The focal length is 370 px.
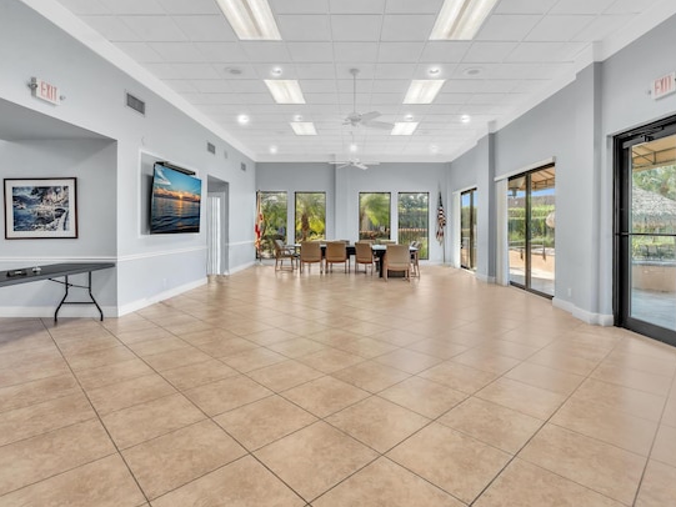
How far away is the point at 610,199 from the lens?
15.3 ft

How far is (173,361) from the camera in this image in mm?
3521

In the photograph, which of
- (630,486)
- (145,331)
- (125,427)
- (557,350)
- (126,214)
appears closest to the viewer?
(630,486)

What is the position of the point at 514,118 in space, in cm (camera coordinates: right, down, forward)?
(367, -281, 747)

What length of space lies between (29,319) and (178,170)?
3.23 metres

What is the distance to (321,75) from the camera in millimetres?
5911

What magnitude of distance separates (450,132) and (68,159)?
26.3 feet

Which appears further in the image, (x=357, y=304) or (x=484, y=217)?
(x=484, y=217)

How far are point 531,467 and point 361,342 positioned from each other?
232 centimetres

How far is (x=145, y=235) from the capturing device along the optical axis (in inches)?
239

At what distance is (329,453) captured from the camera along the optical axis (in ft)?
6.59

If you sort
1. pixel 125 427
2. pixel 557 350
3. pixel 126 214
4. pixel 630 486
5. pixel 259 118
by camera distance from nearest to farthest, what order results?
pixel 630 486, pixel 125 427, pixel 557 350, pixel 126 214, pixel 259 118

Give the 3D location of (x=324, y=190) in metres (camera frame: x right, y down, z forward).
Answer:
(-0.46, -2.18, 12.77)

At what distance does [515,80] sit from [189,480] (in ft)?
22.5

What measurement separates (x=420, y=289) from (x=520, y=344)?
393 cm

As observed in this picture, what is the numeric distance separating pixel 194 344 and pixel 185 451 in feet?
6.98

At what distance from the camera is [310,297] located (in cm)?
683

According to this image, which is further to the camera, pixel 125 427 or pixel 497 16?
pixel 497 16

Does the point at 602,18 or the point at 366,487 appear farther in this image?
the point at 602,18

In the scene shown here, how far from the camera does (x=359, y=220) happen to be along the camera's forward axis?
41.9 ft

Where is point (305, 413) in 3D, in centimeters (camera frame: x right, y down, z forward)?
(-21, 107, 245)

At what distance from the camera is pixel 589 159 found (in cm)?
491

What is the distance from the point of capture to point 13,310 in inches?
210
